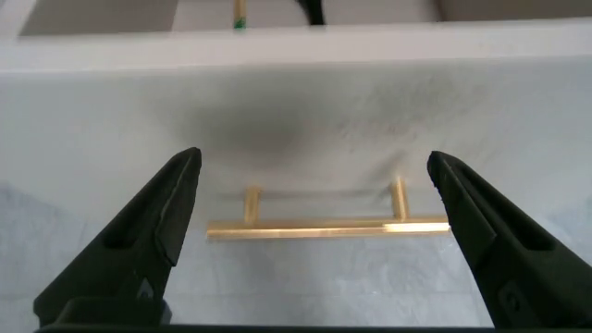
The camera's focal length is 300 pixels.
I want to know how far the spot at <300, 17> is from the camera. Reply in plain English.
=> The spot at <300, 17> sits about 328 mm away.
